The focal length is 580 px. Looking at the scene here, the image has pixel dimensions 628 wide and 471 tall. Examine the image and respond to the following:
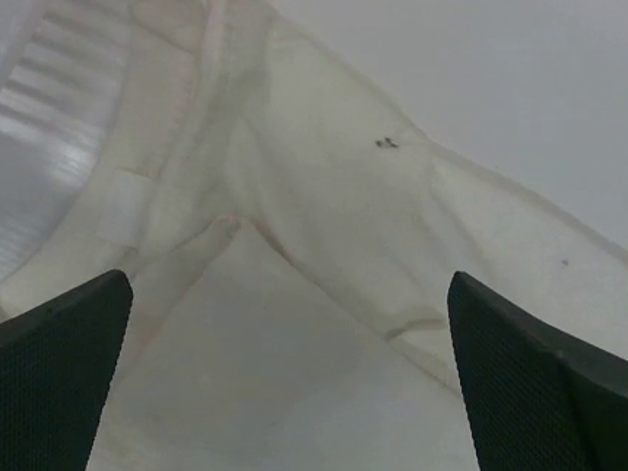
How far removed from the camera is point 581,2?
0.983 feet

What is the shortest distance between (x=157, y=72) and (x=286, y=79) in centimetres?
5.6

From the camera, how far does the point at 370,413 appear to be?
0.940 feet

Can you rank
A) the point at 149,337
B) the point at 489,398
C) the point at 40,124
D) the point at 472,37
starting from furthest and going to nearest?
the point at 472,37 > the point at 149,337 > the point at 40,124 > the point at 489,398

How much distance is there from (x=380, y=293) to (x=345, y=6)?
137mm

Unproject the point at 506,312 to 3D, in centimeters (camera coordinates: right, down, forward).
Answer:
(3.8, 1.5, 11.5)

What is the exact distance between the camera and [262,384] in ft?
0.88

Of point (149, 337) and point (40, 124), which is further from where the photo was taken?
point (149, 337)

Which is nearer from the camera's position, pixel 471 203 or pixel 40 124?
pixel 40 124

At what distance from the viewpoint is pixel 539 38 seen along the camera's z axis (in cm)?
29.4

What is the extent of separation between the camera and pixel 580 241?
12.46 inches

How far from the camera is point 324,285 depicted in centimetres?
27.4

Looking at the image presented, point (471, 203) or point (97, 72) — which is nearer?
point (97, 72)

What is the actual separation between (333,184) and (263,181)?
0.110 feet

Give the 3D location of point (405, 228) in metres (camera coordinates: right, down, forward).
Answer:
(0.045, -0.004, 0.283)

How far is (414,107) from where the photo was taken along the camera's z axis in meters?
0.28

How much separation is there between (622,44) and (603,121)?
0.144 feet

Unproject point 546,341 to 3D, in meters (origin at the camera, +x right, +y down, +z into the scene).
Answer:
(0.040, 0.018, 0.100)

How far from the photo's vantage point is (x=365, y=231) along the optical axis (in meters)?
0.28

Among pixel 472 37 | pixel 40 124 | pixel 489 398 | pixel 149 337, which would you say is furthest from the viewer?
pixel 472 37

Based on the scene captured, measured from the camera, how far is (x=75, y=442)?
0.12 metres

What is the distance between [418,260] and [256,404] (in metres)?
0.10

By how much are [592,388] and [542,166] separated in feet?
0.82
